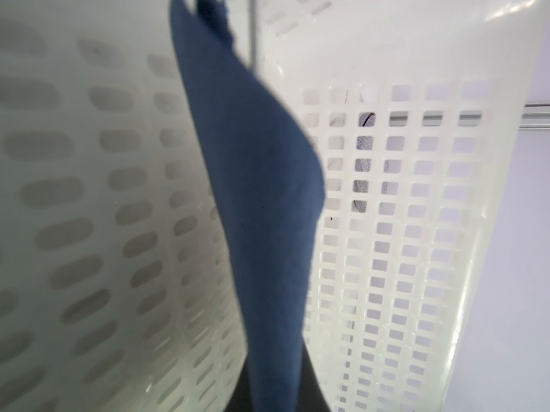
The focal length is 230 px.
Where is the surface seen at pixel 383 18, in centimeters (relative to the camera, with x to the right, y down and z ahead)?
(4.0, -6.4, 8.3)

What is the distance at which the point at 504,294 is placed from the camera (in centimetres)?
41.5

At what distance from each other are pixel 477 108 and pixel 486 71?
13 mm

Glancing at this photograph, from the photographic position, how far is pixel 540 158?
1.296 ft

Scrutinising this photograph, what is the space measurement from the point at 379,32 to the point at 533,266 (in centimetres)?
53.9

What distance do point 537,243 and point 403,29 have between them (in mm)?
528

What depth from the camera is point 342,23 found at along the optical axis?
8.5 centimetres

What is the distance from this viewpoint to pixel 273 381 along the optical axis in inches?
2.46

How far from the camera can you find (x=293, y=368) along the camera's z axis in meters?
0.07

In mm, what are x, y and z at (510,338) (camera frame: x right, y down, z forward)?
(422, 221, 409)

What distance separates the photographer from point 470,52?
87 millimetres

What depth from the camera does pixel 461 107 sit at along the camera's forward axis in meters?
0.10

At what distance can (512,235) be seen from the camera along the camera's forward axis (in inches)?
16.22

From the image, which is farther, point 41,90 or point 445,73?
point 445,73

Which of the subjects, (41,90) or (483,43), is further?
(483,43)

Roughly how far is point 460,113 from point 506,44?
2.6 cm
